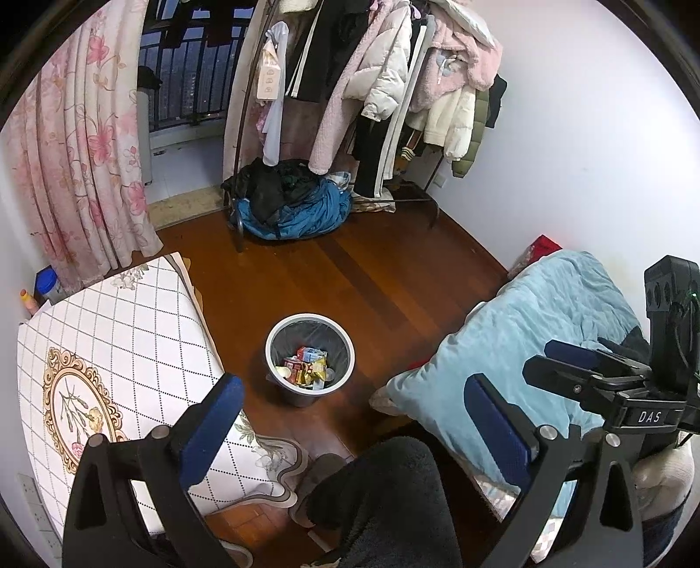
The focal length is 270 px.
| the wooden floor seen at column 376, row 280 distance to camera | 1.346 meters |
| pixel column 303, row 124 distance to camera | 1.181 meters |
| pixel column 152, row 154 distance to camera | 1.577 meters |
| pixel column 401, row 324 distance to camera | 1.219 meters |
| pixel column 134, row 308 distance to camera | 0.446 meters |
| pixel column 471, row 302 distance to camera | 1.483 meters |
